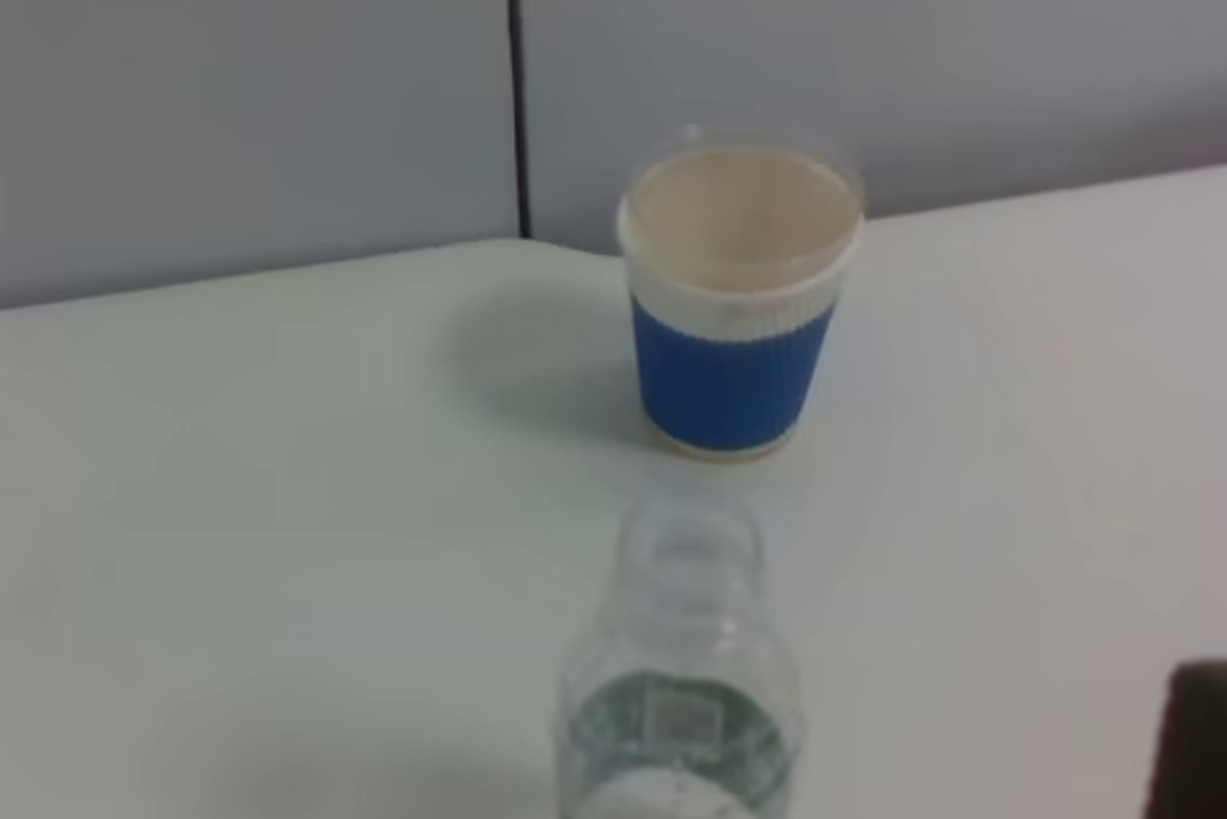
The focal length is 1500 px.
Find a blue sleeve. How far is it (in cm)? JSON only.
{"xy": [728, 384], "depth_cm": 49.4}
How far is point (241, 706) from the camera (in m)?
0.47
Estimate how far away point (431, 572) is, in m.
0.51
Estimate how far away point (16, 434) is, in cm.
56.2
